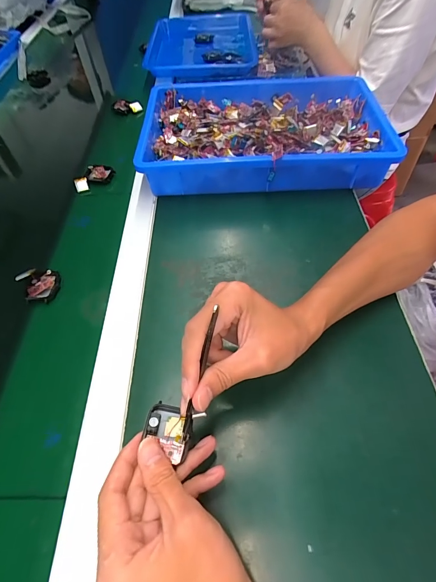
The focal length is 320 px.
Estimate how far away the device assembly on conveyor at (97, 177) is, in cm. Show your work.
Edges: (73, 185), (113, 169)
Actual span ≈ 7.1 cm
Apparent span = √((113 − 73)² + (185 − 169)²) = 43 px
Depth = focal length × actual span ÷ apparent span = 320 × 7.1 ÷ 43 = 52.8 cm
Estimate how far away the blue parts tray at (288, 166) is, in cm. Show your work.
Edges: (134, 150), (405, 144)
Actual span ≈ 44.2 cm
Apparent span = √((405 − 134)² + (150 − 144)²) = 271 px
Depth = focal length × actual span ÷ apparent span = 320 × 44.2 ÷ 271 = 52.2 cm
